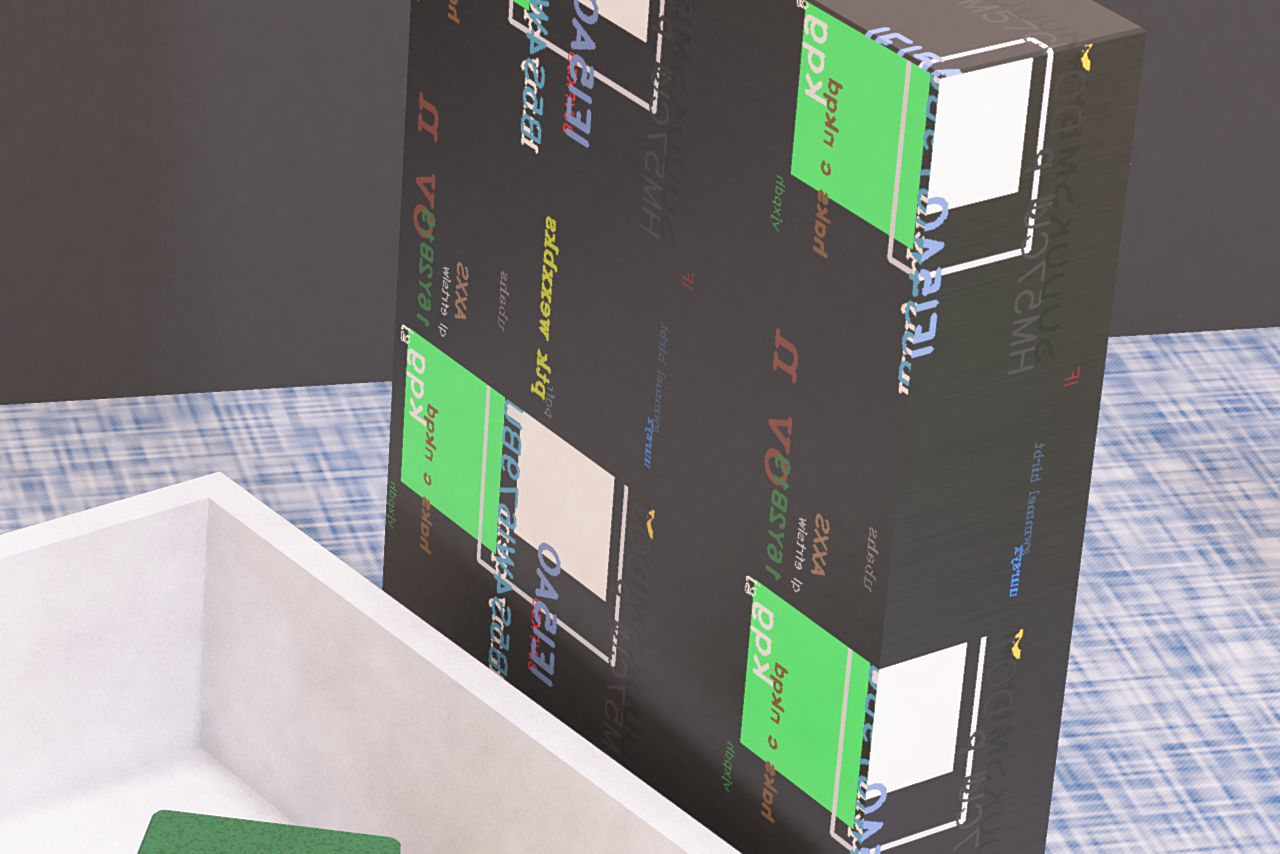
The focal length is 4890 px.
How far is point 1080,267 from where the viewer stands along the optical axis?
1016 mm

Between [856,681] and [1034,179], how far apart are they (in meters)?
0.118

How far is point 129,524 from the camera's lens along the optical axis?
3.905ft

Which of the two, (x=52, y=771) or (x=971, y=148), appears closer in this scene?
(x=971, y=148)

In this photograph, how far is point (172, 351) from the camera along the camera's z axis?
1407 millimetres

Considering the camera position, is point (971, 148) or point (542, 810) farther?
point (542, 810)

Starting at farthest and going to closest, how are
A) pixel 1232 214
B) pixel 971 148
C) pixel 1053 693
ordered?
pixel 1232 214 > pixel 1053 693 > pixel 971 148

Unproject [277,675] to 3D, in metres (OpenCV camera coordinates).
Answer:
(-0.089, 0.061, 1.197)

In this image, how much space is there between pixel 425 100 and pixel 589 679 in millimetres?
139

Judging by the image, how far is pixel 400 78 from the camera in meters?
1.385

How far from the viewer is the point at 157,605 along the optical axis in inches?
47.52

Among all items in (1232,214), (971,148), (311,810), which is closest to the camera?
(971,148)

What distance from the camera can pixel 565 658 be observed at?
113.5 centimetres

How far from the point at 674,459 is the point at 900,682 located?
0.079m

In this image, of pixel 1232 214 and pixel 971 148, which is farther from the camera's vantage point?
pixel 1232 214

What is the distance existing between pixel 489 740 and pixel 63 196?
1.020 feet

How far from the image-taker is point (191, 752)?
1234 millimetres

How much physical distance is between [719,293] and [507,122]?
0.083m

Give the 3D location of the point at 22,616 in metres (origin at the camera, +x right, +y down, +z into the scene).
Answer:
(-0.149, 0.046, 1.181)

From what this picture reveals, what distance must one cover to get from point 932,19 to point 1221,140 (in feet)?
1.594

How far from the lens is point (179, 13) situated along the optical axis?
135.8 cm

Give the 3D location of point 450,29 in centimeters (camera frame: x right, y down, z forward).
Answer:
(-4.3, -9.1, 111.5)

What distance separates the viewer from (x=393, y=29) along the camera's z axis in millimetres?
1378
